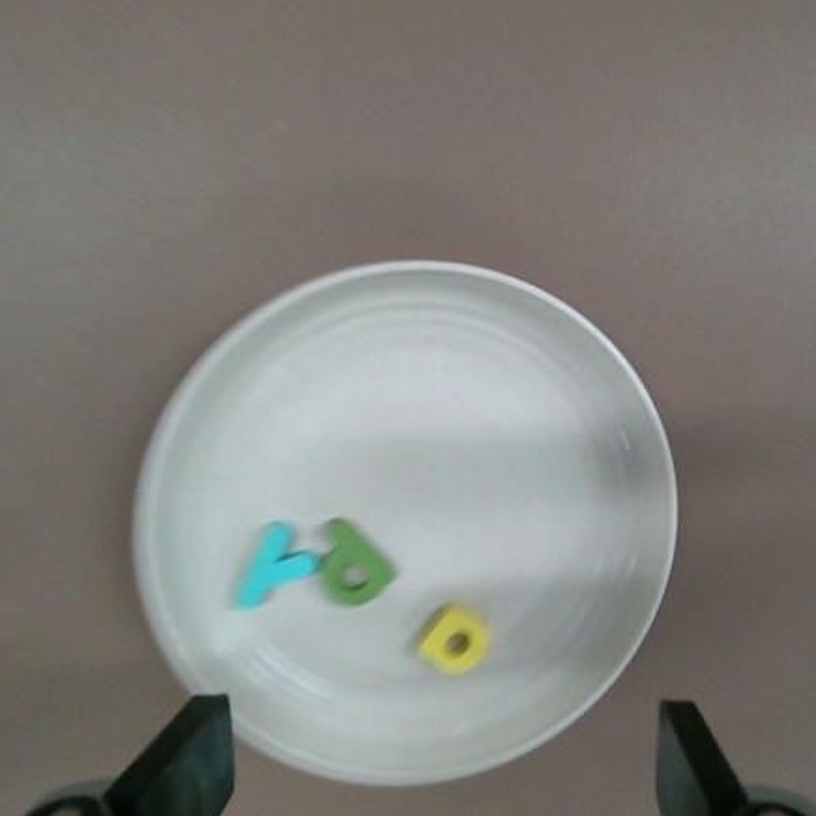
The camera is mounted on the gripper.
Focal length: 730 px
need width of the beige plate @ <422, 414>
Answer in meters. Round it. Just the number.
0.20
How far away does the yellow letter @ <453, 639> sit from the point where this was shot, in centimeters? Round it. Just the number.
30
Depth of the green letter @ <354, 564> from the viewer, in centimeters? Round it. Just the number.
28
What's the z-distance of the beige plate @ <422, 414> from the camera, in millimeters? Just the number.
280
